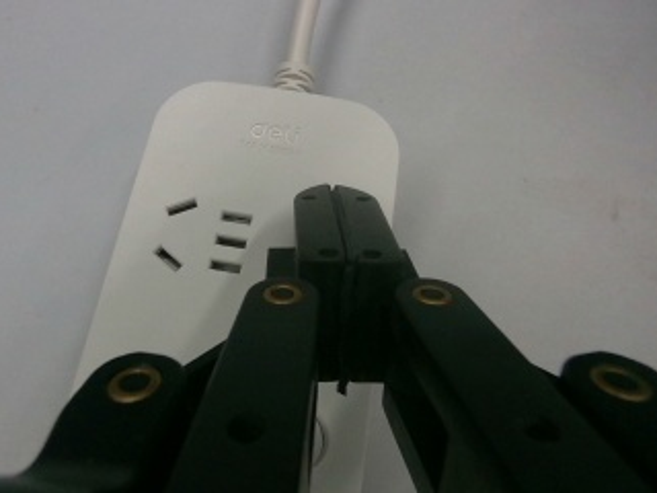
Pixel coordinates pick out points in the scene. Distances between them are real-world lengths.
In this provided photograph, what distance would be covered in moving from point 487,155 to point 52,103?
0.157m

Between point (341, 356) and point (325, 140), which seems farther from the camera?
point (325, 140)

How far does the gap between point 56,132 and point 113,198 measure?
0.035m

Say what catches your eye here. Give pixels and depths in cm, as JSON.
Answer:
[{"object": "white power strip", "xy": [206, 175], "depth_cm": 11.6}]

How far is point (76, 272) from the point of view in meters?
0.137

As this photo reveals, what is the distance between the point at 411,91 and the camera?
0.165 m

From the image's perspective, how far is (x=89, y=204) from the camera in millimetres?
145

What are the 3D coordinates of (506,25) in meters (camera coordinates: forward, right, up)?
(0.177, 0.069, 0.086)

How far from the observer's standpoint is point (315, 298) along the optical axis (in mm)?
75

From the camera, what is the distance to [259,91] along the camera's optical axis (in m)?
0.125

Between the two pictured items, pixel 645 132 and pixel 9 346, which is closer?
pixel 9 346

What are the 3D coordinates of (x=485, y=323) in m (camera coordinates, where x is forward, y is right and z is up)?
(0.071, 0.024, -0.012)

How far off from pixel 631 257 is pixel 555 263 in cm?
2.5

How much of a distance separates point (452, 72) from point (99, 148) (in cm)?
13.1

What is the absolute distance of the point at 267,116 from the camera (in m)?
0.122

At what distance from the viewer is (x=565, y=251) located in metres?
0.150

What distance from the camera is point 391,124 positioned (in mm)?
161

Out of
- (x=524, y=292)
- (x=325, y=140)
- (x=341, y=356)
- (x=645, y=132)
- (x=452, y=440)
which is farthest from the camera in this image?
(x=645, y=132)
